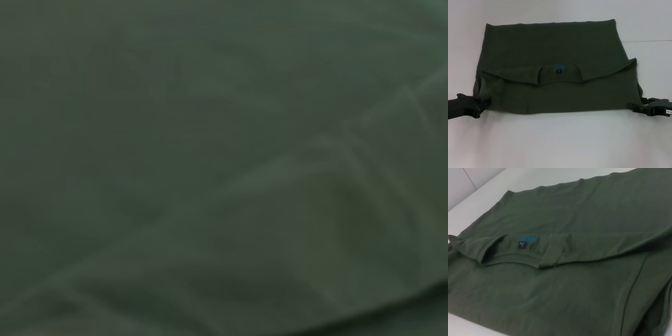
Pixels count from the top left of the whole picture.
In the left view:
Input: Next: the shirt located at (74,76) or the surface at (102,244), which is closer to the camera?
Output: the surface at (102,244)
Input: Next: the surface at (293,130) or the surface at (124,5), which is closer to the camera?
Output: the surface at (293,130)
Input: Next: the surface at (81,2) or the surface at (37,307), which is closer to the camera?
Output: the surface at (37,307)
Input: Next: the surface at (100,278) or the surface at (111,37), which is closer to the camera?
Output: the surface at (100,278)
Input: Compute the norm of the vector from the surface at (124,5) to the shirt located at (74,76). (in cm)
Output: 5.9 cm
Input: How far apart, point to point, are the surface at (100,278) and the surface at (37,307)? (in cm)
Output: 2.1 cm
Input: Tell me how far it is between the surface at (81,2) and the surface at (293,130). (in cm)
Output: 11.7 cm
